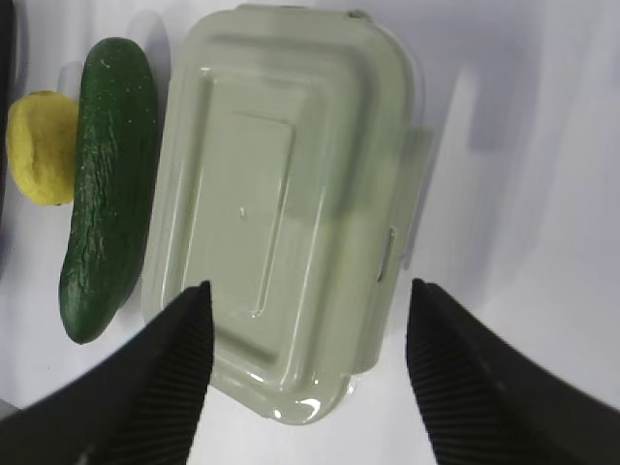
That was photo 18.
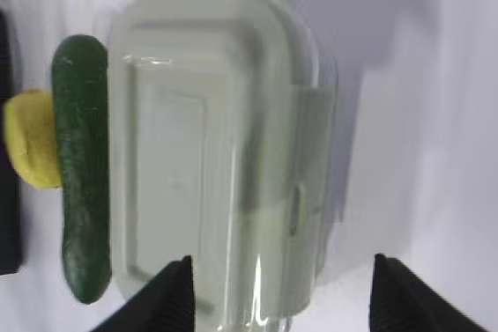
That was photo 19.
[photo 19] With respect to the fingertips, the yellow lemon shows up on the left side of the frame.
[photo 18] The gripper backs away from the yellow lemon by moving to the right.
